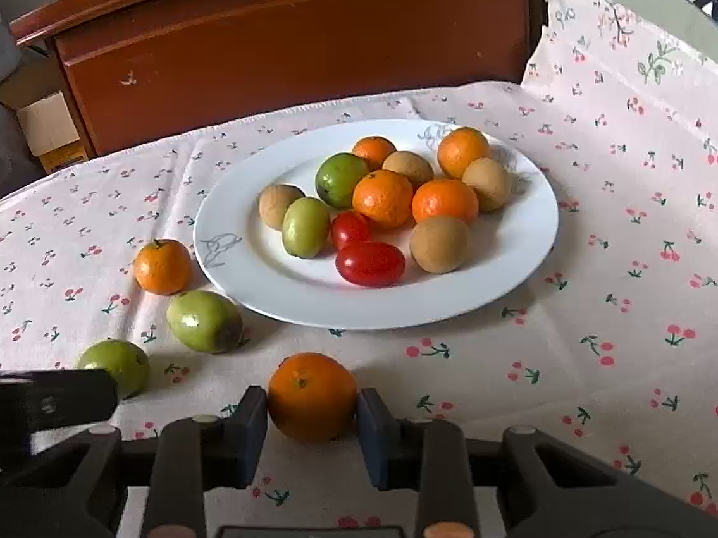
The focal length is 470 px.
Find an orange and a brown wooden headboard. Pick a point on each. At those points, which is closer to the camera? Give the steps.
Orange: pixel (312, 396), depth ≈ 13.8 cm
Brown wooden headboard: pixel (290, 28), depth ≈ 35.4 cm
Depths: 13.8 < 35.4
Closer: orange
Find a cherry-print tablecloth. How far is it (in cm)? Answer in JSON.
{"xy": [632, 305], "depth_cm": 18.1}
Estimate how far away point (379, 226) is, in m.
0.239
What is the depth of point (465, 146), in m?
0.253
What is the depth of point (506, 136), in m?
0.318
